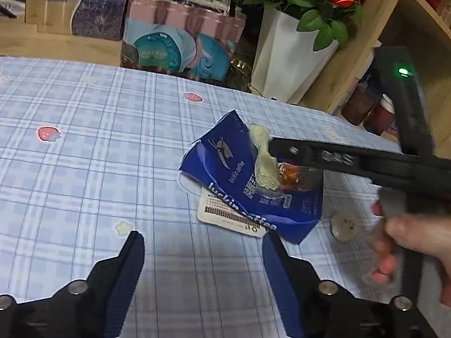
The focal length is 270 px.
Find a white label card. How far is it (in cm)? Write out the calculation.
Position in the image: (230, 214)
Edge pixels: (198, 201), (250, 236)
Size in the image = sqrt((250 - 198)^2 + (236 - 201)^2) = 63 px
True size ≈ 6.0 cm
Distance from the camera = focal length * true size / size in the image = 270 * 6.0 / 63 = 25.7 cm
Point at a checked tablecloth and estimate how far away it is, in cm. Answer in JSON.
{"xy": [28, 181], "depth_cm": 22.3}
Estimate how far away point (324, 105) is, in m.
0.54
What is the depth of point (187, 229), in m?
0.25
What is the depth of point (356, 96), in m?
0.62
